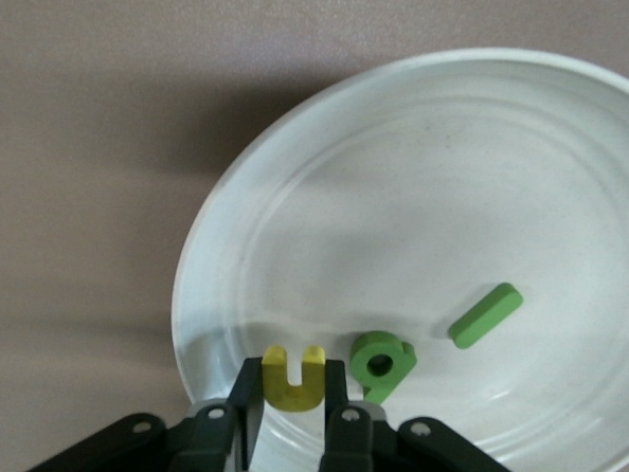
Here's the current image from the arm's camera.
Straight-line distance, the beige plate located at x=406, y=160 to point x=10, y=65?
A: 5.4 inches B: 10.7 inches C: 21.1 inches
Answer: A: 5.4 inches
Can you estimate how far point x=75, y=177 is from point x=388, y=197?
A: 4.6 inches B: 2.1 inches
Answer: A: 4.6 inches
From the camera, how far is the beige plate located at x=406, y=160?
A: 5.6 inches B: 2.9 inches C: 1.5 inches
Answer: A: 5.6 inches
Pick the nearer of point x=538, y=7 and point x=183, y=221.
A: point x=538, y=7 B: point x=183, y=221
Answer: A: point x=538, y=7
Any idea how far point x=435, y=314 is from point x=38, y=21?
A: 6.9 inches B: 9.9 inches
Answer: A: 6.9 inches
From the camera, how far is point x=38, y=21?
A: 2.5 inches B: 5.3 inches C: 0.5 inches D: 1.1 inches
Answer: B: 5.3 inches
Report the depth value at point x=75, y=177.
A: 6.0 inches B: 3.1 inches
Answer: A: 6.0 inches
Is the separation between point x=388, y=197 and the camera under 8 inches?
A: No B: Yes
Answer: B: Yes
